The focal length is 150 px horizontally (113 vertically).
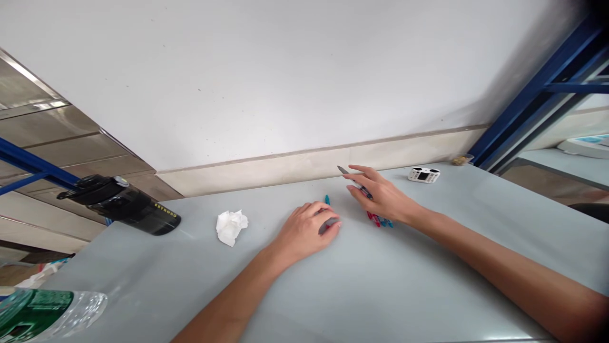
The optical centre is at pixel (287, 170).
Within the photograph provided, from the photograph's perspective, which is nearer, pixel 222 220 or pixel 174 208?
pixel 222 220

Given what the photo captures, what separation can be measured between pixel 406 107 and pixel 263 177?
1.456 feet

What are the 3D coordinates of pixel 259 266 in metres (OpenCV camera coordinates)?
(-0.045, 0.206, 0.245)

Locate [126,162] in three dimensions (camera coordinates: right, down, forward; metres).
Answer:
(-0.686, -0.049, 0.642)

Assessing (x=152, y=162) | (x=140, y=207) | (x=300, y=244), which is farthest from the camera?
(x=152, y=162)

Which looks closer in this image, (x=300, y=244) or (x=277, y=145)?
(x=300, y=244)

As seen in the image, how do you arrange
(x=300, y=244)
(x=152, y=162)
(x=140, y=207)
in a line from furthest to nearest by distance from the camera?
(x=152, y=162)
(x=140, y=207)
(x=300, y=244)

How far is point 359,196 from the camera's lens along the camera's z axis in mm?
307

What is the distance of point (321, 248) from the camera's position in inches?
10.79

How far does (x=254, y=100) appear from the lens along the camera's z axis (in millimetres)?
334

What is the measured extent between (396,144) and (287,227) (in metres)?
0.409

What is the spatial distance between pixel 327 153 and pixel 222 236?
1.266ft

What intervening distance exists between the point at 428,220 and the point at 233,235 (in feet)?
1.206

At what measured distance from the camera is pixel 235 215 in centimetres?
38.4

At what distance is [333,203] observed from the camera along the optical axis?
0.397m

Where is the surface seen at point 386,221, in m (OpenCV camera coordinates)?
(0.205, 0.140, 0.313)

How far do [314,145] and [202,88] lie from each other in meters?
0.306

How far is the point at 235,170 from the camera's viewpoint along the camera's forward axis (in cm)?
46.7

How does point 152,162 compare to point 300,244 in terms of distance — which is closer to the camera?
point 300,244

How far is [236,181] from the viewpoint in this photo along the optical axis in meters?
0.502

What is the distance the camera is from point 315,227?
0.884 ft

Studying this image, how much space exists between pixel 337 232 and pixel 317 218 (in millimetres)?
70

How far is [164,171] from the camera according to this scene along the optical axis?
0.487 meters
